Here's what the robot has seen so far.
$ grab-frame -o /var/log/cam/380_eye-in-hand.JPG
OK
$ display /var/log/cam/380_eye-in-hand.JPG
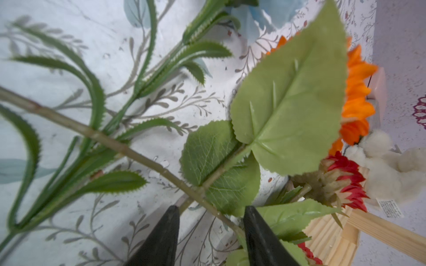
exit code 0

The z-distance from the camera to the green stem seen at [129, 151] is 9.2 centimeters.
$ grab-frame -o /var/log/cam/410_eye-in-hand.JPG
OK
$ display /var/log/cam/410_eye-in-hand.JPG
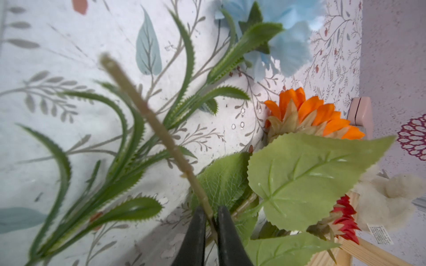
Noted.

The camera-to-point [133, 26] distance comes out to 8.3 centimeters.
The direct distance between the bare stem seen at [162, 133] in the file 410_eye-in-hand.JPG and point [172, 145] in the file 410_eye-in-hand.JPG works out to 1.1 centimeters.
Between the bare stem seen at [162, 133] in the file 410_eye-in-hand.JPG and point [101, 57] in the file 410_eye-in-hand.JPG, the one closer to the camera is point [101, 57] in the file 410_eye-in-hand.JPG.
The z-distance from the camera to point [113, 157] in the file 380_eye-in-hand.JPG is 8.7 centimeters.
